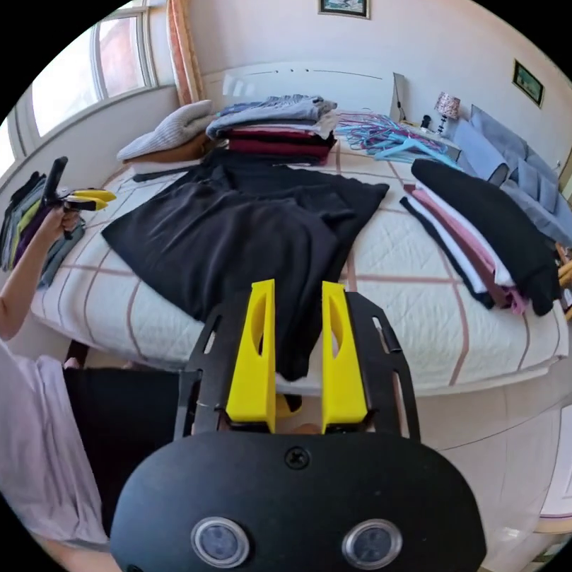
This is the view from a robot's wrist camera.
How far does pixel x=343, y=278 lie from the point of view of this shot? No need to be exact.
0.27m

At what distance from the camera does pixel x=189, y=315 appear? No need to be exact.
0.26m

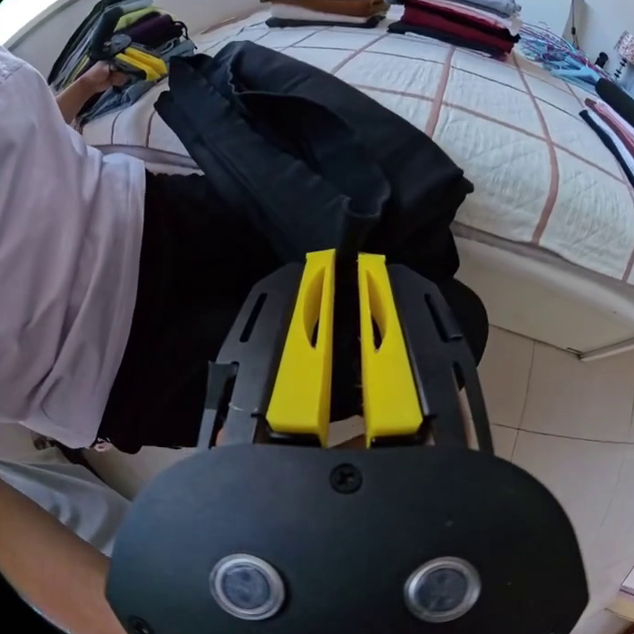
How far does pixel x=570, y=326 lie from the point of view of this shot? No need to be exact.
0.46m

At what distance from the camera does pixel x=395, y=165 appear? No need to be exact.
0.20m

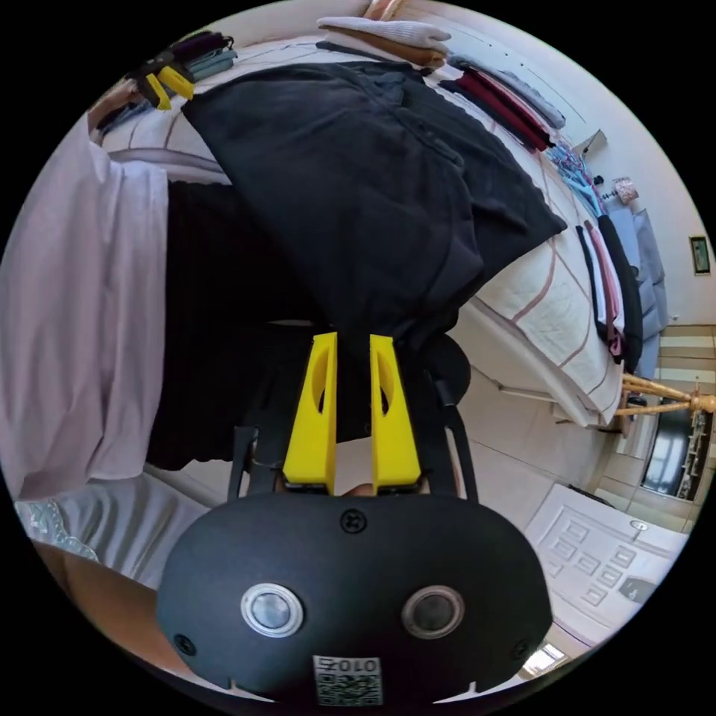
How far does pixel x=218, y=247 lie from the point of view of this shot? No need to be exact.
0.16m

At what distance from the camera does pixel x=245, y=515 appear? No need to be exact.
0.04m

